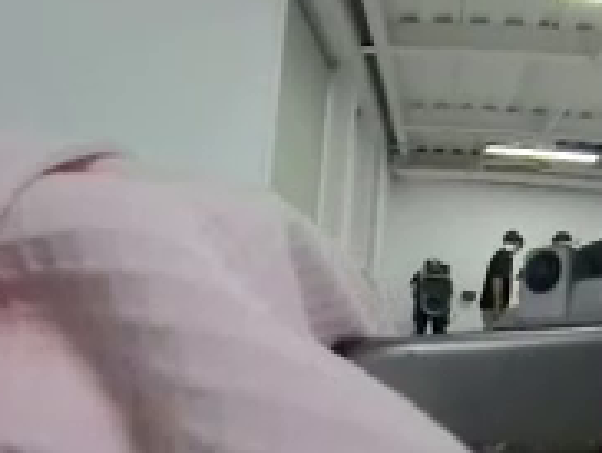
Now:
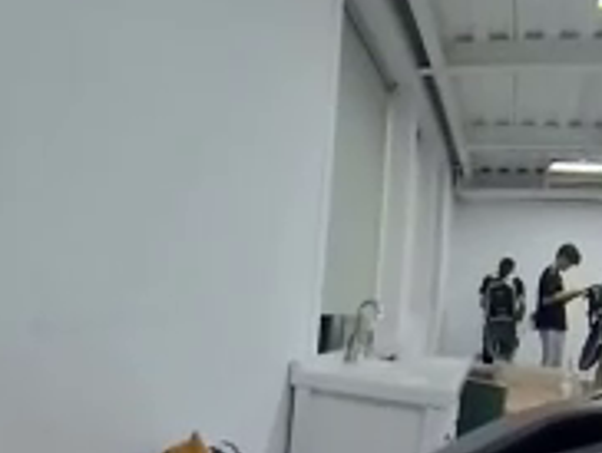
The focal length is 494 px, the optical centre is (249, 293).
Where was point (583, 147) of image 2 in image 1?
[519, 132]
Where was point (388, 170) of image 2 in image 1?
[326, 147]
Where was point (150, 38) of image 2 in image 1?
[77, 8]
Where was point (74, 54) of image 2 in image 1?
out of view
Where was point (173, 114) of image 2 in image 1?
[102, 94]
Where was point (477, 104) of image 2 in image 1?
[418, 85]
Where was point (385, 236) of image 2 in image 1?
[321, 217]
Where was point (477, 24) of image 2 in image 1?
[423, 5]
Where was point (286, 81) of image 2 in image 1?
[226, 58]
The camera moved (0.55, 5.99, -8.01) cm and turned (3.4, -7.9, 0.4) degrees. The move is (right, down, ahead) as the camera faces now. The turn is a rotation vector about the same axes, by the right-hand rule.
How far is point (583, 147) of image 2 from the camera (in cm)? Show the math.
Match in image 1: (519, 132)
Lens distortion: too large to triangulate
Depth by eye ≈ 386.2 cm
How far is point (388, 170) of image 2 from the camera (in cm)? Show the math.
Match in image 1: (326, 147)
Lens distortion: small
With the camera's turn undone = (326, 147) rotated by (-3.4, 7.9, -0.4) degrees = (395, 174)
Disparity in x = 395 - 388 = 7 px, too small to triangulate
Depth by eye ≈ 305.2 cm
